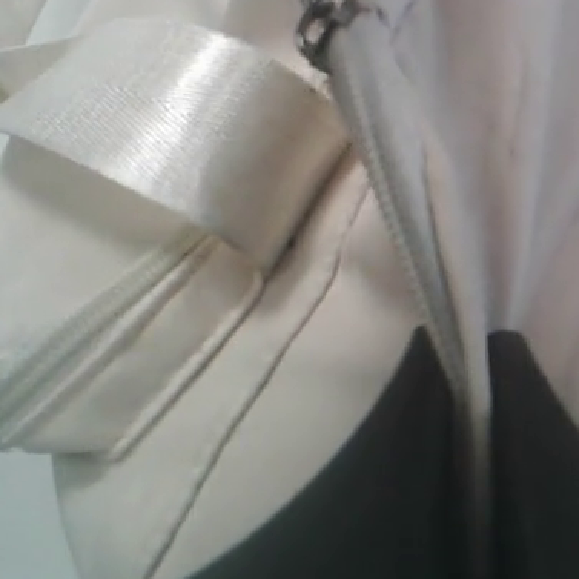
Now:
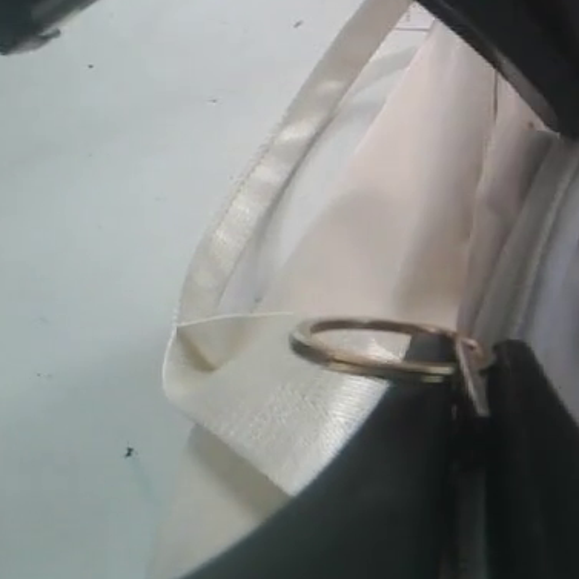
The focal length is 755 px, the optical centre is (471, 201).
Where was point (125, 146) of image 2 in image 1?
out of view
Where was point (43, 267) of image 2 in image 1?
out of view
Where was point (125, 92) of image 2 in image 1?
out of view
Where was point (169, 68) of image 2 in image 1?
out of view
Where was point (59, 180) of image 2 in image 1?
out of view
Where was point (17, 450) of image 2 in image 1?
out of view
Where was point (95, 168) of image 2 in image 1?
out of view
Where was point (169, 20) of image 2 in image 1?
out of view
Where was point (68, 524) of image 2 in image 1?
out of view
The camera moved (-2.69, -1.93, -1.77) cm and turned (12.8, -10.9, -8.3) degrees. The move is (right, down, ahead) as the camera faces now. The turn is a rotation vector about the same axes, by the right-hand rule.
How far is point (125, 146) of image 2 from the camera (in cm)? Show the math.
In image 1: out of view, so can't triangulate
Depth ≈ 34.8 cm
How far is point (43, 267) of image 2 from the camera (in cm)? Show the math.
In image 1: out of view, so can't triangulate
Depth ≈ 31.7 cm
